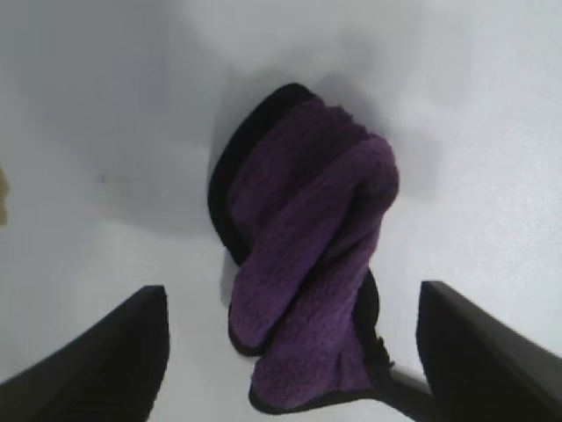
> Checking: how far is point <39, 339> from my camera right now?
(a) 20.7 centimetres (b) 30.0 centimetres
(a) 20.7 centimetres
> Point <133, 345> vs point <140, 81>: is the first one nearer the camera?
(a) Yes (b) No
(a) Yes
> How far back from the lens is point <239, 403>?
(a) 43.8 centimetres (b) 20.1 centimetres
(b) 20.1 centimetres
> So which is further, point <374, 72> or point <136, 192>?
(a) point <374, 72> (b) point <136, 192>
(b) point <136, 192>
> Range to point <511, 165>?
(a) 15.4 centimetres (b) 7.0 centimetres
(a) 15.4 centimetres
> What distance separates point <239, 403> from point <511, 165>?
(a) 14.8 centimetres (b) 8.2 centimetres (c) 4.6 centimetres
(a) 14.8 centimetres
